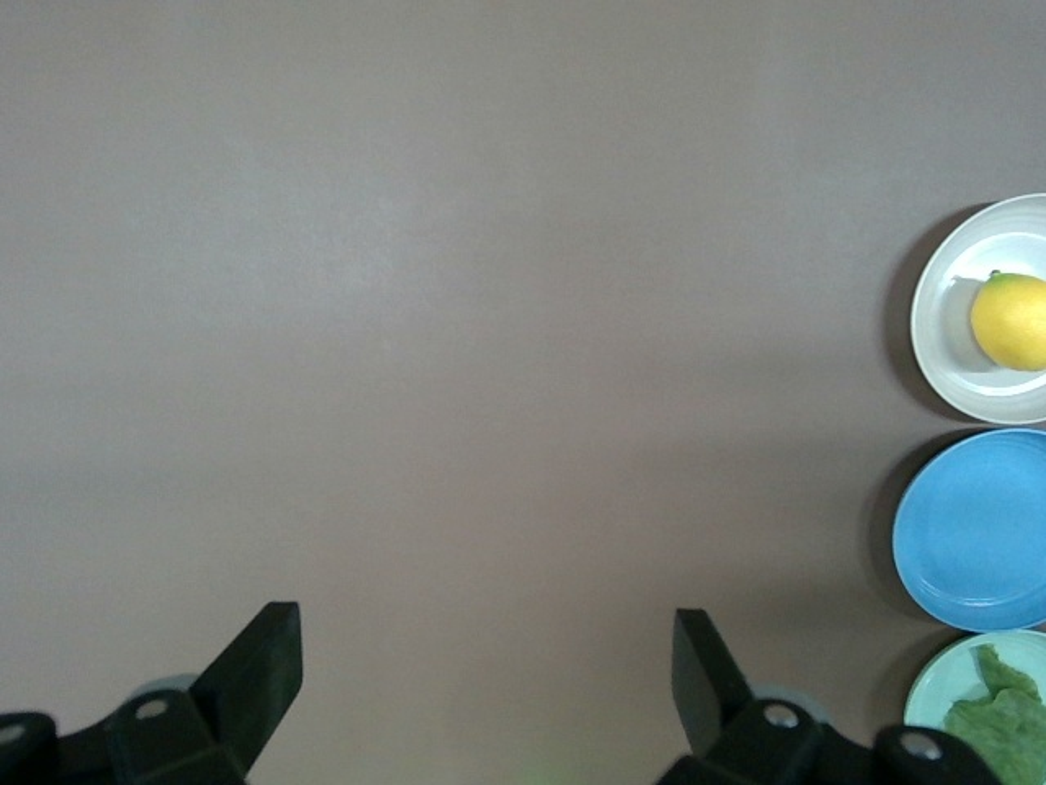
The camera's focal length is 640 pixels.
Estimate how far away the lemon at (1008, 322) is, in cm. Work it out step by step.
Actual span ≈ 8.2 cm
Opposite edges: (1008, 273), (1008, 367)
Span in the image = 367 - 273 = 94 px
Depth = focal length * actual span / span in the image = 640 * 8.2 / 94 = 55.8 cm
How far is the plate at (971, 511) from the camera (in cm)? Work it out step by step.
Actual span ≈ 18.9 cm
Opposite edges: (969, 437), (969, 628)
Span in the image = 628 - 437 = 191 px
Depth = focal length * actual span / span in the image = 640 * 18.9 / 191 = 63.3 cm
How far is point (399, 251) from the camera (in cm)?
57.4
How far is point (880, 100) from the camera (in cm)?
54.4
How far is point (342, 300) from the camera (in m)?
0.58
